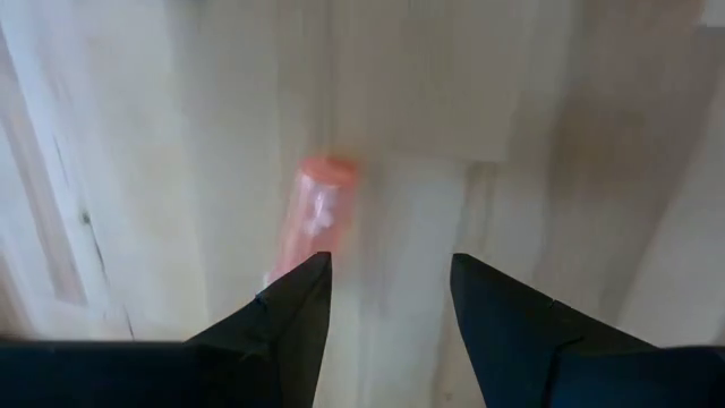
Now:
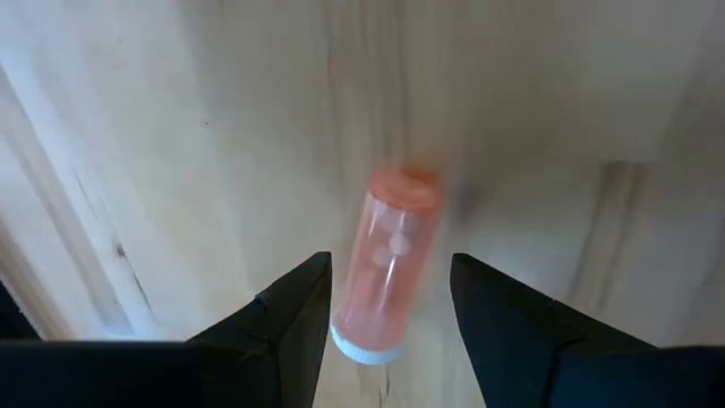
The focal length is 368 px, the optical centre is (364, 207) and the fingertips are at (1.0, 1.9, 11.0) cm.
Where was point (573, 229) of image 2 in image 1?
[451, 212]
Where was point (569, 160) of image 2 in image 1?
[445, 158]
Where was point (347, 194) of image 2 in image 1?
[284, 177]
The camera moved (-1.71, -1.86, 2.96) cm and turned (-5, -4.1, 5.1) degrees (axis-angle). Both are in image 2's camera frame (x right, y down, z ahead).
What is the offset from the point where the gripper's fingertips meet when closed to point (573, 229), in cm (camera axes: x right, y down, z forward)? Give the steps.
Match in image 1: (451, 212)
Lens distortion: small
With the camera's turn undone = (451, 212) rotated by (5, 4.1, -5.1) degrees = (478, 171)
Shift in x = 478 - 573 = -95 px
Pixels from centre = 478 - 364 = 114 px
Depth = (focal length * move right - pixels from centre * move ahead) / shift = (368 * (-1.71) - 114 * 2.96) / (-95) = (-629.28 - 337.44) / (-95) = -966.72 / (-95) = 10.2 cm
Right of the camera = (x - centre x) * depth / focal length = (573 - 364) * 10.2 / 368 = 5.8 cm
Down from the camera = (y - centre y) * depth / focal length = (229 - 207) * 10.2 / 368 = 0.6 cm
From the fingertips = (right, down, depth) - fingertips = (5.8, 0.6, 10.2) - (1.0, 1.9, 11.0) = (4.8, -1.3, -0.8) cm
Between the fingers? maybe
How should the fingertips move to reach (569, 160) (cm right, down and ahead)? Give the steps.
Match in image 1: (445, 158)
Lens distortion: small
With the camera's turn undone = (445, 158) rotated by (5, 4.1, -5.1) degrees = (468, 115)
Shift in x = 468 - 569 = -101 px
Pixels from centre = 468 - 364 = 104 px
Depth = (focal length * move right - pixels from centre * move ahead) / shift = (368 * (-1.71) - 104 * 2.96) / (-101) = (-629.28 - 307.84) / (-101) = -937.12 / (-101) = 9.3 cm
Right of the camera = (x - centre x) * depth / focal length = (569 - 364) * 9.3 / 368 = 5.2 cm
Down from the camera = (y - centre y) * depth / focal length = (160 - 207) * 9.3 / 368 = -1.2 cm
From the fingertips = (right, down, depth) - fingertips = (5.2, -1.2, 9.3) - (1.0, 1.9, 11.0) = (4.2, -3.1, -1.7) cm
Between the fingers? no
